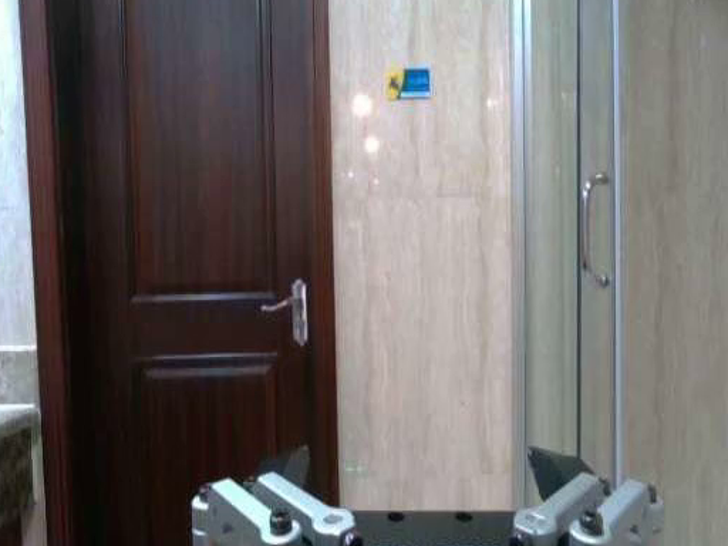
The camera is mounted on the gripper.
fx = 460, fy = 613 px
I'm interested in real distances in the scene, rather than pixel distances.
Kindly provide the distance between point (134,191) and point (326,275).
64 centimetres
Depth reading at point (694,231)?
131 centimetres
Tell me the distance between point (505,6) and point (478,361).
79 centimetres
I'd like the distance from the camera to point (31,523).
135 centimetres
Need depth of point (505,6) from the camera.
134 centimetres
